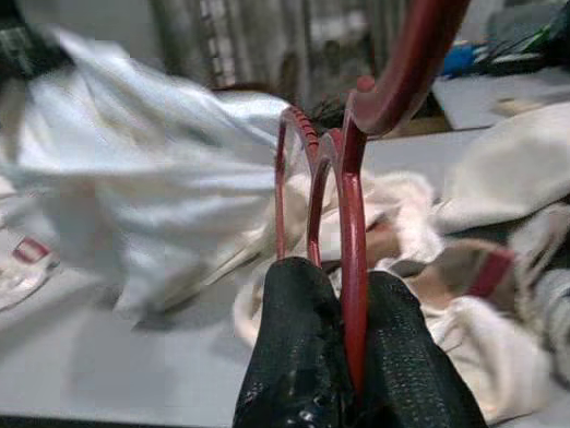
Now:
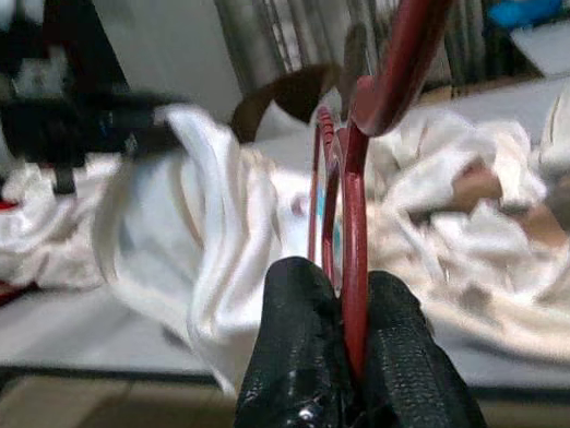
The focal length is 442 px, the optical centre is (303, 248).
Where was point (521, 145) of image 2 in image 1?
[424, 198]
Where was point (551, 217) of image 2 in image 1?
[439, 278]
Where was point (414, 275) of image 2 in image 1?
hidden
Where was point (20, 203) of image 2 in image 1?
out of view
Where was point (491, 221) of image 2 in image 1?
hidden
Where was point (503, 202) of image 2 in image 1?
[401, 260]
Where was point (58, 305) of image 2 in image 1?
out of view
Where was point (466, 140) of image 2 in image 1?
[375, 193]
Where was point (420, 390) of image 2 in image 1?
on the gripper
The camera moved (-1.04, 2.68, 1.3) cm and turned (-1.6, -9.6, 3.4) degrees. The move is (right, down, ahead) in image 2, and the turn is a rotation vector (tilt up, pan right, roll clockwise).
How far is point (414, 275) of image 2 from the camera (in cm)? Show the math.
Same point in image 1: hidden, so can't triangulate
Depth by eye ≈ 29.5 cm
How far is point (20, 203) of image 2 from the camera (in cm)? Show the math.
Same point in image 1: out of view, so can't triangulate
Depth by eye ≈ 63.1 cm
